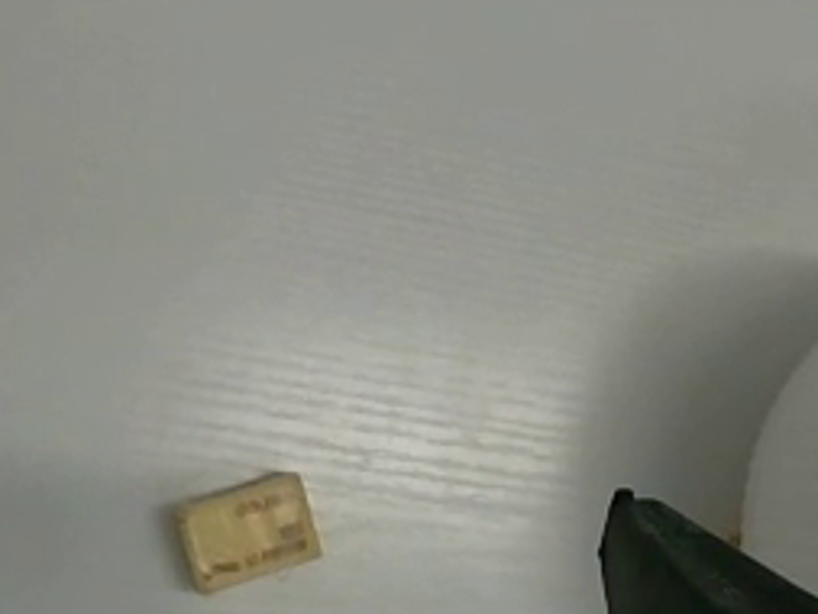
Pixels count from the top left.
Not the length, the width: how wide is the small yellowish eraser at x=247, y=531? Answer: around 3.1 centimeters
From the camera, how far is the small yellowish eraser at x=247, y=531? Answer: around 31.4 centimeters
